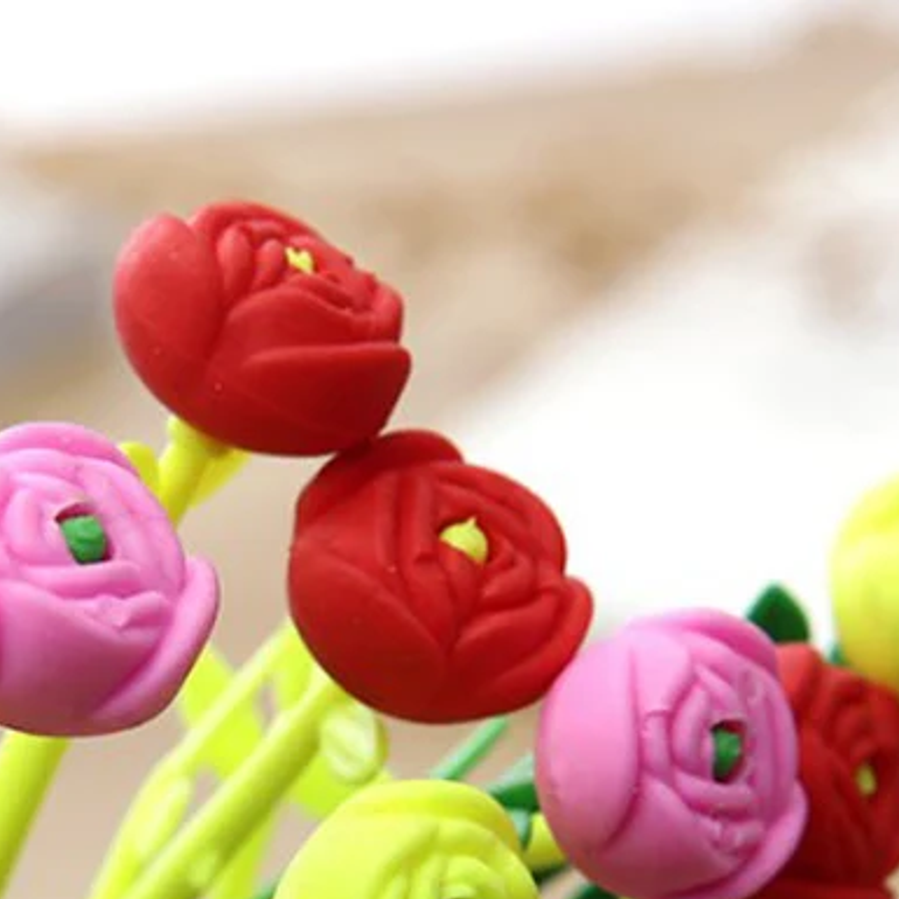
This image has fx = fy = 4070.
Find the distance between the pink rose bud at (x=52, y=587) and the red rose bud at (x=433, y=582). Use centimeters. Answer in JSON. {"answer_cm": 3.1}
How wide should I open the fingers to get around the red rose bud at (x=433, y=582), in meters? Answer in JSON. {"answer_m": 0.022}
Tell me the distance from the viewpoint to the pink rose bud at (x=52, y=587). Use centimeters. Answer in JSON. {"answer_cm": 27.1}
